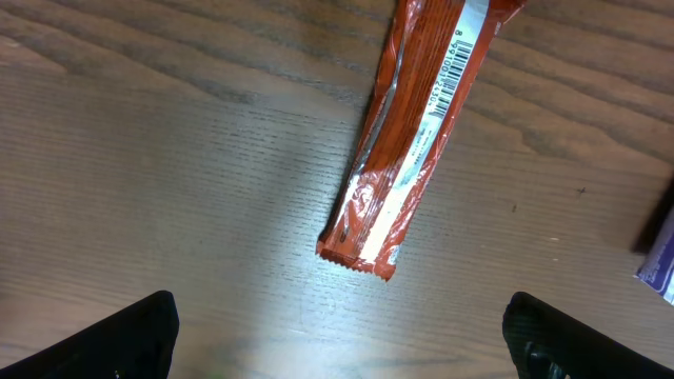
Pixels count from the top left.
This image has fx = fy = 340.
**State whether the purple packet @ (654,273) appears left or right of the gripper.
a. right
b. left**
a

**How much should the claw move across and up or down to aim at the orange packet @ (443,30)?
a. right by 4.1 centimetres, up by 7.0 centimetres
b. left by 4.1 centimetres, down by 7.0 centimetres
c. left by 4.1 centimetres, up by 7.0 centimetres
d. right by 4.1 centimetres, down by 7.0 centimetres**
a

**How far does the hand need to go straight ahead to be even with the orange packet @ (443,30)?
a. 13.5 centimetres
b. 7.6 centimetres
c. 24.0 centimetres**
b

**How much farther forward along the approach axis is the purple packet @ (654,273) than the fingertips?
a. 9.3 centimetres
b. 2.0 centimetres
c. 19.9 centimetres
d. 4.4 centimetres**
a

